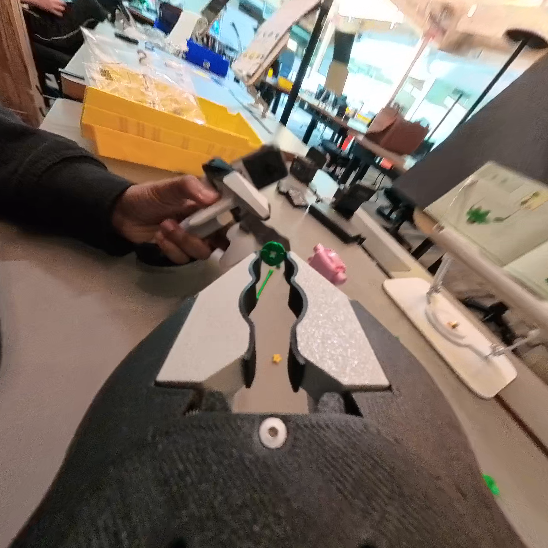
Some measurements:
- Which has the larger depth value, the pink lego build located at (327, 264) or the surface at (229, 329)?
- The pink lego build located at (327, 264).
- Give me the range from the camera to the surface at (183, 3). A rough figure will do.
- 392 cm.
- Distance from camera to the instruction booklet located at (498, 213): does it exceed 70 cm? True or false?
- False.
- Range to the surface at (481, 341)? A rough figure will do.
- 42 cm.
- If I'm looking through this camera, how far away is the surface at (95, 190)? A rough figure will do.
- 23 cm.
